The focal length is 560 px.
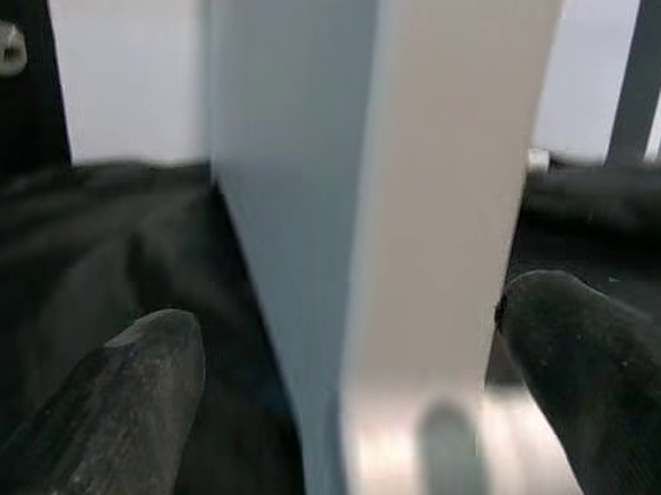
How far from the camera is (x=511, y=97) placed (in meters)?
0.110

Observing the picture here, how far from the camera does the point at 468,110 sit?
0.358ft

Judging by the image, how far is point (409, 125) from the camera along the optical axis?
0.357 ft

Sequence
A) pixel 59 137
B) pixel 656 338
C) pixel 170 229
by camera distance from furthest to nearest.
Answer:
pixel 59 137 > pixel 170 229 > pixel 656 338

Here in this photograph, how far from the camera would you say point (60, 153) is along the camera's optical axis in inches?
25.84

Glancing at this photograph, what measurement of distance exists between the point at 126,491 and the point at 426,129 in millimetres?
81

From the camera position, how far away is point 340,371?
0.406 feet

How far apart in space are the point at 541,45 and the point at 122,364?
0.094m

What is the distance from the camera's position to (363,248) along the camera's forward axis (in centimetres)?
11.5

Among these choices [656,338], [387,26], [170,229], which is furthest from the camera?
[170,229]

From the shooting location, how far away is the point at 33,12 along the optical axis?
611 mm

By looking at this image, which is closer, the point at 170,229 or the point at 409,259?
the point at 409,259

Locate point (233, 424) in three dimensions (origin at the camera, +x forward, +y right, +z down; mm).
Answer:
(187, -33, 60)

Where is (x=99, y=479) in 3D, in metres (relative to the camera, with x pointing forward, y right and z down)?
(0.060, -0.026, 0.026)

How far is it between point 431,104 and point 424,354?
0.053m

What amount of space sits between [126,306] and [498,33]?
0.222m

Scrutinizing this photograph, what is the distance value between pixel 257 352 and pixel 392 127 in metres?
0.148

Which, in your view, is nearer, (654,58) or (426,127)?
(426,127)

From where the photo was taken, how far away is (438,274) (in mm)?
118

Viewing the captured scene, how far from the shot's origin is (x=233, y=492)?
15.7cm

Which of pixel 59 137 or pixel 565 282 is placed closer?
pixel 565 282

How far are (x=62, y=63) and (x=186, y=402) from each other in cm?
65.3

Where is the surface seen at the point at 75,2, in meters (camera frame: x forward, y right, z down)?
(0.613, -0.285, -0.275)
